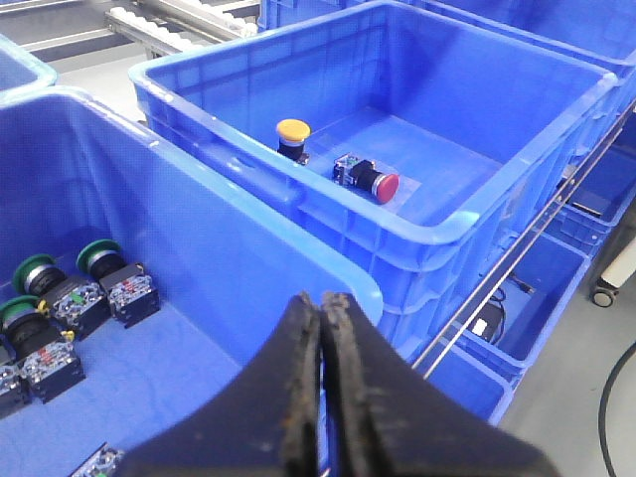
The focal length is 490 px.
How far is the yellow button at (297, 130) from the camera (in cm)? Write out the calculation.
True size ≈ 3.7 cm
Edge pixels: (277, 130), (310, 130)
Size in the image = 310 − 277 = 33 px
Distance from the camera = focal length × true size ÷ size in the image = 490 × 3.7 ÷ 33 = 54.9 cm
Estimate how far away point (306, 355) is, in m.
0.090
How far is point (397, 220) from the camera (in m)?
0.307
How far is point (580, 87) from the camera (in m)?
0.584
